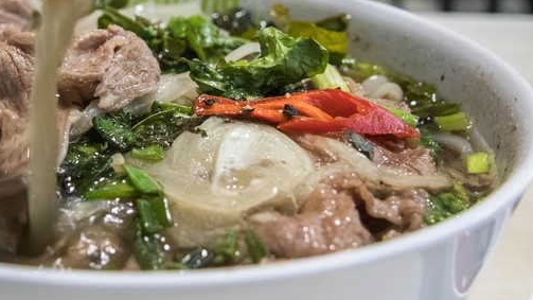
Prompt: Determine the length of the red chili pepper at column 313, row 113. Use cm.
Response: My estimate is 6.0 cm.

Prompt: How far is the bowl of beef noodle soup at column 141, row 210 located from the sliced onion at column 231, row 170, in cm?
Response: I'd say 2.6 cm.

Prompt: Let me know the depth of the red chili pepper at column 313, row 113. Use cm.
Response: Estimated at 29.5 cm.

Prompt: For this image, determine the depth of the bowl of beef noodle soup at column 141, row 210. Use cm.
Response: Its depth is about 25.9 cm.

